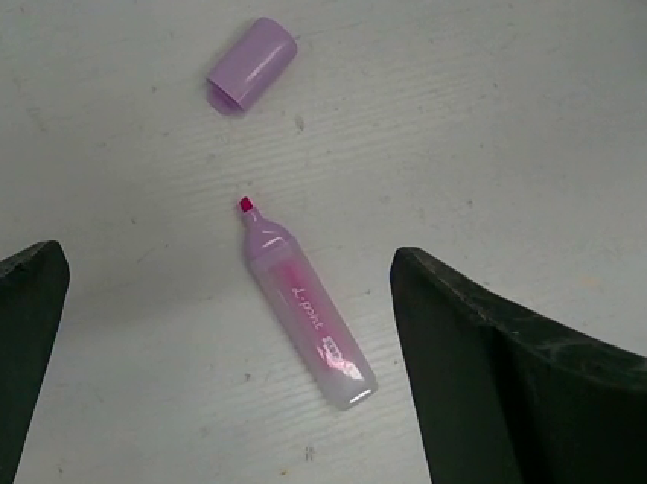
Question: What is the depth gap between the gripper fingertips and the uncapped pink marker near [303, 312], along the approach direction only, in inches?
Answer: 1.7

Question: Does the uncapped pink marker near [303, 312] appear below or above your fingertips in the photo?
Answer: below

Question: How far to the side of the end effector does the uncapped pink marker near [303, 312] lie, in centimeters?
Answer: right: 3.0

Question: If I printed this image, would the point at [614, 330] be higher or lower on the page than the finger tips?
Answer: lower

